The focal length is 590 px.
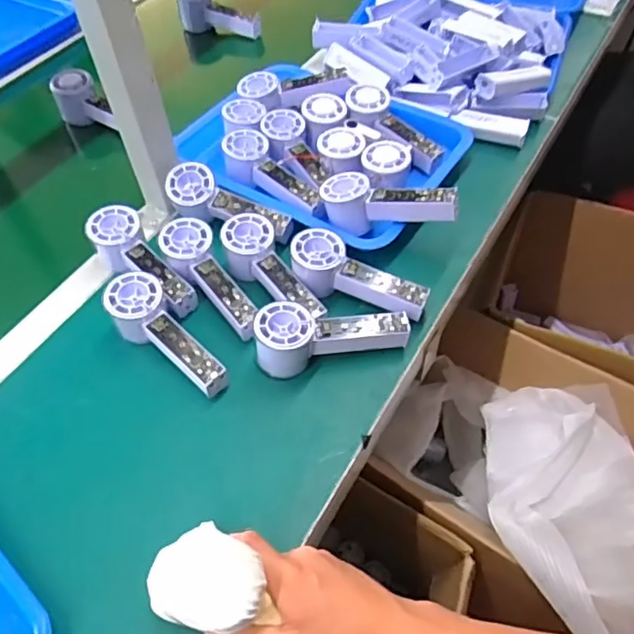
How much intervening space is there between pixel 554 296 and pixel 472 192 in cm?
76.1

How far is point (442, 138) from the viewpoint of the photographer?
755 millimetres

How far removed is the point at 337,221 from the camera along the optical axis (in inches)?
26.90

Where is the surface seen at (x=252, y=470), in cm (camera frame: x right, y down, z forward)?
(-5.9, 14.0, 53.9)

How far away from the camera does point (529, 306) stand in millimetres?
1440

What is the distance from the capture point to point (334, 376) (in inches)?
23.13

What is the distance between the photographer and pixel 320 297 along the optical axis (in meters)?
0.63

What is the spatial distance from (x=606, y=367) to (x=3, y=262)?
0.96 metres

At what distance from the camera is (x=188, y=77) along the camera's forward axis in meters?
1.08

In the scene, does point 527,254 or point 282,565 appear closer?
point 282,565

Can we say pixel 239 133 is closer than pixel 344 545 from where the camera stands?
Yes

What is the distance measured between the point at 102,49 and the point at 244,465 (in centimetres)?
42.4

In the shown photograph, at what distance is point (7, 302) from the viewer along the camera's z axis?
776 mm

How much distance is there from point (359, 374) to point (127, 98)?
37.5 centimetres

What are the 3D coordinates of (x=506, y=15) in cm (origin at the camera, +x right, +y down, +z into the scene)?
(30.2, -48.0, 93.7)

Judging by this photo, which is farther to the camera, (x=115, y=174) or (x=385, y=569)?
(x=385, y=569)

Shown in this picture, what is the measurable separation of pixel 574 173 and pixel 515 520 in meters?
0.99

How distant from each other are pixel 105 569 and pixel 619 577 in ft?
2.20

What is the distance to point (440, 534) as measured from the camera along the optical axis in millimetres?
797

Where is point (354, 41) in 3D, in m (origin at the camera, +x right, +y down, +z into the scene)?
(0.055, -0.407, 0.869)

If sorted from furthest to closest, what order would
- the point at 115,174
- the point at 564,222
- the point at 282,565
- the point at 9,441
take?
the point at 564,222 → the point at 115,174 → the point at 9,441 → the point at 282,565

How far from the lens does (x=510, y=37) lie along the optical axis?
84.5 centimetres

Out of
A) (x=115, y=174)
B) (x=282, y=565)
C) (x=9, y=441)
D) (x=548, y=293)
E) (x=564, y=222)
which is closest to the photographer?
(x=282, y=565)
